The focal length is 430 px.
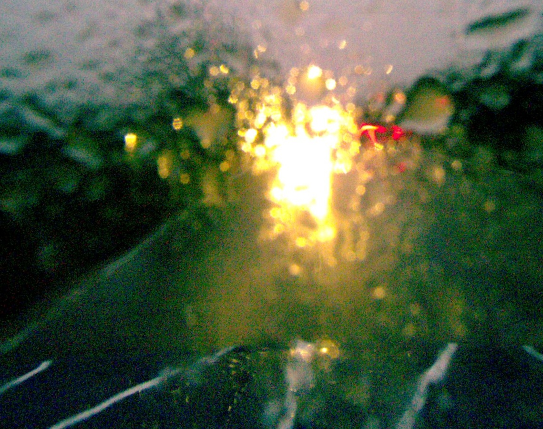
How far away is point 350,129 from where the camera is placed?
152 feet

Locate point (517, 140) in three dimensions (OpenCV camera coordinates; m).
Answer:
(11.28, -3.33, 18.84)

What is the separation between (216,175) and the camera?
15.9 meters

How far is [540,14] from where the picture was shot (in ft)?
67.4

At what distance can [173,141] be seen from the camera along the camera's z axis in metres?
21.1

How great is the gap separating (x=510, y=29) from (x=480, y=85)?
19.9 ft

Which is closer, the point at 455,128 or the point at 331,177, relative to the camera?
the point at 331,177

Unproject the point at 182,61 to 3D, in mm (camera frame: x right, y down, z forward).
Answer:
(-4935, -8461, 23398)

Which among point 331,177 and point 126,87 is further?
point 126,87

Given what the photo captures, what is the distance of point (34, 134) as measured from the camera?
101 feet

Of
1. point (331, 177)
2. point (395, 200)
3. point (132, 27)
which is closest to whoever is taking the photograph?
point (395, 200)

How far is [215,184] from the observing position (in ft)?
42.7

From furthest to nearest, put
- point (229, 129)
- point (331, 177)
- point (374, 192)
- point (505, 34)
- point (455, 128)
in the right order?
point (229, 129)
point (455, 128)
point (505, 34)
point (331, 177)
point (374, 192)

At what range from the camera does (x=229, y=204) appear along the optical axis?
928cm

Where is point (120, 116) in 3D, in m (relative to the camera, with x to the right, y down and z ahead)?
(-6.76, -4.45, 19.63)

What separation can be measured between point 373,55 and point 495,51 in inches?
1079

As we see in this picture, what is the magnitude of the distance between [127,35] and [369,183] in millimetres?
12769

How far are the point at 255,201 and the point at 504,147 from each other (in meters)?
14.9

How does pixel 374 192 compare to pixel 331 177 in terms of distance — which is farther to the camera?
pixel 331 177

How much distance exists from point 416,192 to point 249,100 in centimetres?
3916

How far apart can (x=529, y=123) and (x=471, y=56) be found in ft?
34.6

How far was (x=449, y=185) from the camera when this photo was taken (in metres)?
10.2

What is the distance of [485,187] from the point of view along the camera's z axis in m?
9.81
